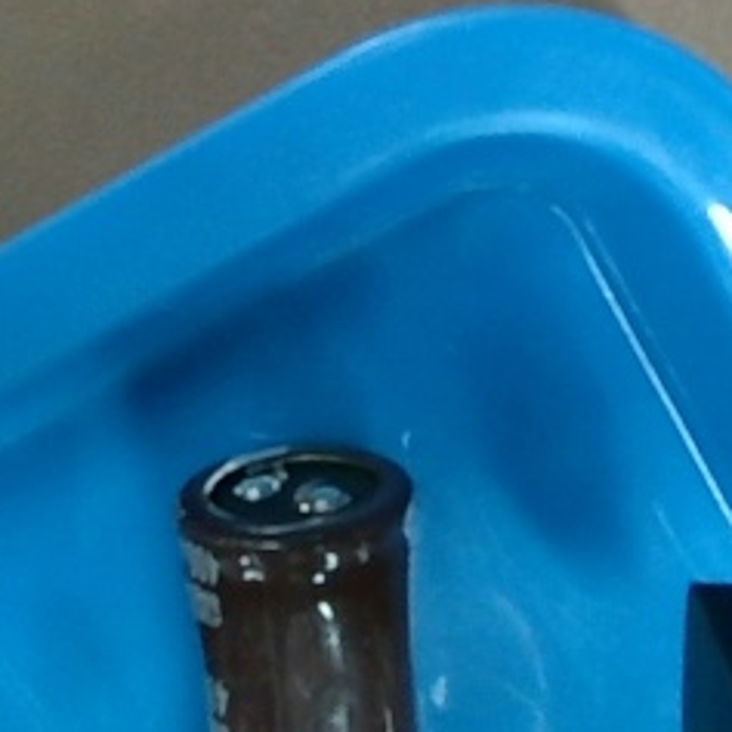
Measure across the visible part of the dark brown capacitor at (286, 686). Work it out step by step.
Physical size ≈ 2.4 cm
Edges: (208, 690), (412, 681)
Apparent size = √((412 - 208)² + (690 - 681)²) = 204 px
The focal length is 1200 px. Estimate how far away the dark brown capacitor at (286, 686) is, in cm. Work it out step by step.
Distance = focal length · physical size / apparent size = 1200 · 2.4 / 204 = 14.1 cm
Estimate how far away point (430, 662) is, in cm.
16.7
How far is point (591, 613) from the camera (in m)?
0.166
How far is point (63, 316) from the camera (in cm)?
12.8
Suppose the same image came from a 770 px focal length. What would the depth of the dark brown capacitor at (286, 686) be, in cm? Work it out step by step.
Distance = focal length · physical size / apparent size = 770 · 2.4 / 204 = 9.1 cm
